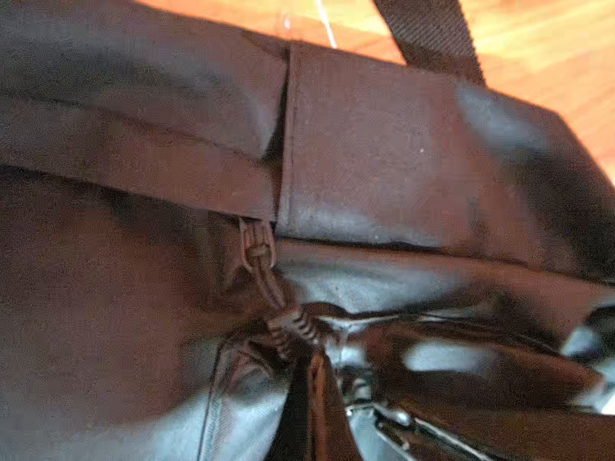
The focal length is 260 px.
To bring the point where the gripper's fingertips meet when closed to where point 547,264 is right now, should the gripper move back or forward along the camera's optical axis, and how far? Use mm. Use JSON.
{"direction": "forward", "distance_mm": 22}

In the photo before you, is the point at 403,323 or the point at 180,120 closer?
the point at 180,120

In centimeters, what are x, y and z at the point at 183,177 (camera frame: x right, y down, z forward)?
(-4.2, -1.7, 8.8)

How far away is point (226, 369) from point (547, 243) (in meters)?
0.15

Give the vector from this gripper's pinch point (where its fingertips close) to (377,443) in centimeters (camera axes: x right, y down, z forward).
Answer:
(3.0, 3.8, 1.9)

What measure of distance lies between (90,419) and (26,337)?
3.4 cm

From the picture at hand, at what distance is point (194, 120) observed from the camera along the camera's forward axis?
88 millimetres

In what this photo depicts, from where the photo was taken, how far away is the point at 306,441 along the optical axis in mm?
63

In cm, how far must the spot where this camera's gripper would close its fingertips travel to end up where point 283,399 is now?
2.0

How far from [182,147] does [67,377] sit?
3.31 inches

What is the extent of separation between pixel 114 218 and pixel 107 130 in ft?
0.09

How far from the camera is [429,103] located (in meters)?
0.10

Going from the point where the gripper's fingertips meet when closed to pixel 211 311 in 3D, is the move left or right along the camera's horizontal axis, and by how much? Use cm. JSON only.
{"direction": "left", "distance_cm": 3.7}

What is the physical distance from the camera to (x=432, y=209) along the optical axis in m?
0.10

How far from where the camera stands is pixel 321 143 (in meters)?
0.09

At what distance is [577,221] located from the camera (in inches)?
4.61

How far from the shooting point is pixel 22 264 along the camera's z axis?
0.09m

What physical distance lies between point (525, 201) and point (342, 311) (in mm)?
96

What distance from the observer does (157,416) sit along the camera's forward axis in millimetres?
97

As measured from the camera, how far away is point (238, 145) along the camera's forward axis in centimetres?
9.3

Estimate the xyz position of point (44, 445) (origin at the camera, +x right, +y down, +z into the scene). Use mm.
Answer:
(-88, 68, 89)

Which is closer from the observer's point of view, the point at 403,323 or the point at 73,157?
the point at 73,157

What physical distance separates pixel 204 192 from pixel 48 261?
5.5cm

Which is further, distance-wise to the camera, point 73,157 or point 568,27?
point 568,27

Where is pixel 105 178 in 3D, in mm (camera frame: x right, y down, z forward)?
(-65, -16, 83)
